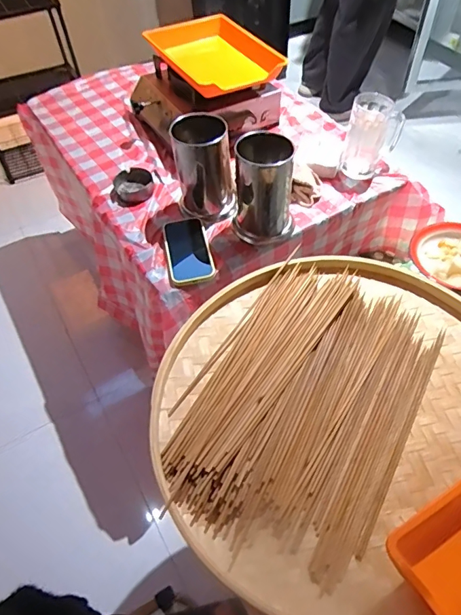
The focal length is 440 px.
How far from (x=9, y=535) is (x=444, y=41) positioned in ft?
9.169

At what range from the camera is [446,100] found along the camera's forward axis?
2266 mm

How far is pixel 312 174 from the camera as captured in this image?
0.903 meters

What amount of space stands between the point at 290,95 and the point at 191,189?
477 mm

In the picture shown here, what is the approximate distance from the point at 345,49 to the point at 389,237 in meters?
1.186

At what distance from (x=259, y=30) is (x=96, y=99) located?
4.807ft

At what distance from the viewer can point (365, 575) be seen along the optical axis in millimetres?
452

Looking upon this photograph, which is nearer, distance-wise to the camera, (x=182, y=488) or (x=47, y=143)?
(x=182, y=488)

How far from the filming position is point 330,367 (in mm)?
596

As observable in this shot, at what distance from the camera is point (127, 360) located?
1.368 metres

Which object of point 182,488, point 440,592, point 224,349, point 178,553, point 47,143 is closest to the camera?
point 440,592

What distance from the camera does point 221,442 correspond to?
527 mm

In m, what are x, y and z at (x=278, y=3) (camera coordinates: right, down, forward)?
(0.237, -1.466, 2.160)

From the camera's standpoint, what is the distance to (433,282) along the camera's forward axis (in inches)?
26.81

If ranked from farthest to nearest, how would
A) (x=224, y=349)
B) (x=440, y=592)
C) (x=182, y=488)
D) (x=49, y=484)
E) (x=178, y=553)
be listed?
1. (x=49, y=484)
2. (x=178, y=553)
3. (x=224, y=349)
4. (x=182, y=488)
5. (x=440, y=592)

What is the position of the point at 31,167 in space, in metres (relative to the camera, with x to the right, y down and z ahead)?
(-0.726, -0.512, 1.686)

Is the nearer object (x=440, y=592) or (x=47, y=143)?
(x=440, y=592)

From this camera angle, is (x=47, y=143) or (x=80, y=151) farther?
(x=47, y=143)

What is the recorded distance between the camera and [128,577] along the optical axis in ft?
3.144

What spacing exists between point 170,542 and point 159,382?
23.39 inches

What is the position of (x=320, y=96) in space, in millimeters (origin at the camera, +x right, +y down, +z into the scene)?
(426, -985, 2067)

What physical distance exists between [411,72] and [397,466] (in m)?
1.851

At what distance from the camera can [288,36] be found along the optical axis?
7.492 ft
